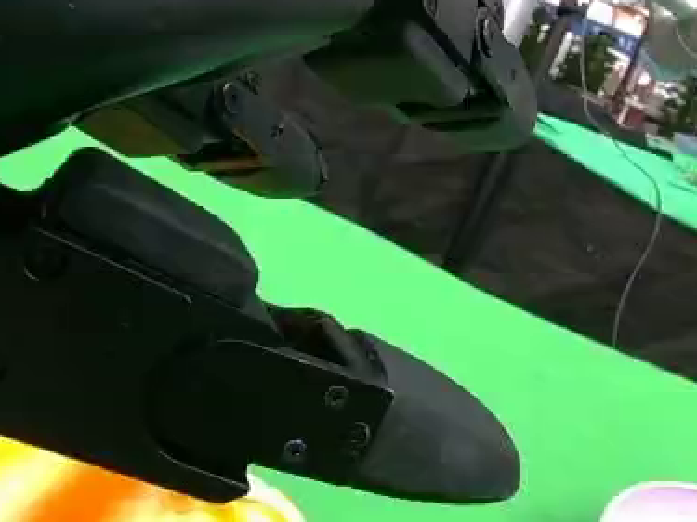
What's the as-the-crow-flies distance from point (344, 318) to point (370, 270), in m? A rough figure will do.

0.10 metres or so.

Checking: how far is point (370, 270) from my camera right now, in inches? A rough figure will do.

Somewhere near 22 inches.

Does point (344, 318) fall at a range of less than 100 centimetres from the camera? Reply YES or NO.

YES

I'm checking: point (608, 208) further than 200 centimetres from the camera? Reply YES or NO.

NO

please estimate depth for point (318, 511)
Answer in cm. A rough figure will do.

It's 29 centimetres away.

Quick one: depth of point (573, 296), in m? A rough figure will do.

1.04 metres.

